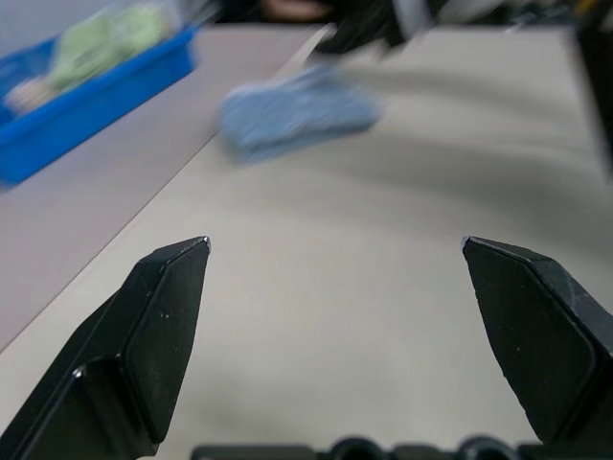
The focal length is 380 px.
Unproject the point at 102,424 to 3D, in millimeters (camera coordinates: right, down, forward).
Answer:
(-32, 30, 58)

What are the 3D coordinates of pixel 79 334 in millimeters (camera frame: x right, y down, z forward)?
(-37, 17, 61)

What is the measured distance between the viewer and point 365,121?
386mm

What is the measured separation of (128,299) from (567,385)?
7.7 cm

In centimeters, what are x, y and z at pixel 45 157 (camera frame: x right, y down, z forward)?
(-28.7, -8.1, 40.9)

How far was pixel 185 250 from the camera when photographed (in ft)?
0.279

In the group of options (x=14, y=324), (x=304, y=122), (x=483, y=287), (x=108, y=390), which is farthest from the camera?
(x=304, y=122)

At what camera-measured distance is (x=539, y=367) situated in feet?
0.232

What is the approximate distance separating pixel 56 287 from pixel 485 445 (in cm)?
32.5

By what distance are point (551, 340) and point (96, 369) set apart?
0.253ft

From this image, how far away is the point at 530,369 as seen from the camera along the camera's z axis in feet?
0.242

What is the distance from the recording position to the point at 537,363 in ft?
0.234

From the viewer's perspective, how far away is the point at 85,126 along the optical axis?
0.440 metres

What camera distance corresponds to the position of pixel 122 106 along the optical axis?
47.6 centimetres

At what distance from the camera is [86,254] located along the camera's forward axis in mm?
314

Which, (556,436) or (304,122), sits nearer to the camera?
(556,436)

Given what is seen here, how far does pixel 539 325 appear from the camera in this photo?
0.231 feet

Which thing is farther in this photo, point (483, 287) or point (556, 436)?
point (483, 287)

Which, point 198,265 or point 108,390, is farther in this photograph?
point 198,265

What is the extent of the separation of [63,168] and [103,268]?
0.696 feet

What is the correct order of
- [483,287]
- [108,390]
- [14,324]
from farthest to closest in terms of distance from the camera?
[14,324] > [483,287] > [108,390]

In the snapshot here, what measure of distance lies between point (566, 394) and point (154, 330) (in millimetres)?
72
